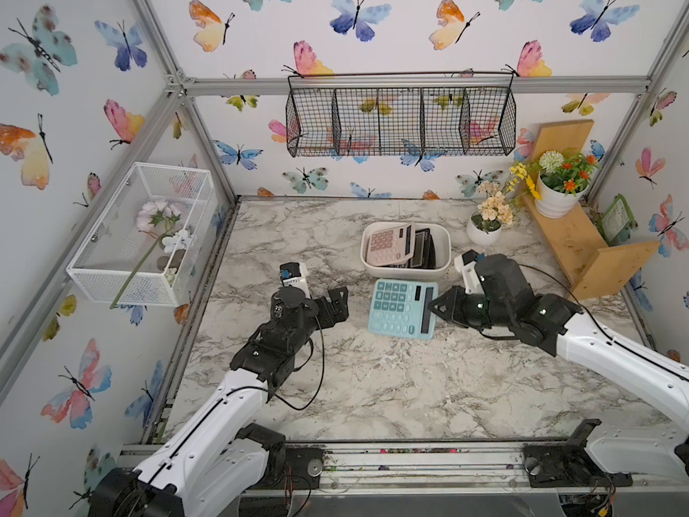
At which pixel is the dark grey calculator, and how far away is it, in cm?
(424, 253), 101.3 cm
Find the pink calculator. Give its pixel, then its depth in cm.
(392, 245), 104.2 cm
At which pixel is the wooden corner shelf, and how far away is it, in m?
(578, 245), 1.027 m
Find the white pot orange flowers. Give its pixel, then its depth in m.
(561, 179), 1.005 m
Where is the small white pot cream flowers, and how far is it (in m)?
(486, 225), 1.090 m
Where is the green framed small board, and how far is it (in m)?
(618, 217), 1.129 m
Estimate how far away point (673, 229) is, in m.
0.91
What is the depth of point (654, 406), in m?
0.47
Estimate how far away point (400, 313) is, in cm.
79.2
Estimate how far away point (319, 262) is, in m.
1.08
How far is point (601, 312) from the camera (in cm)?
97.9
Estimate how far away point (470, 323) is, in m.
0.69
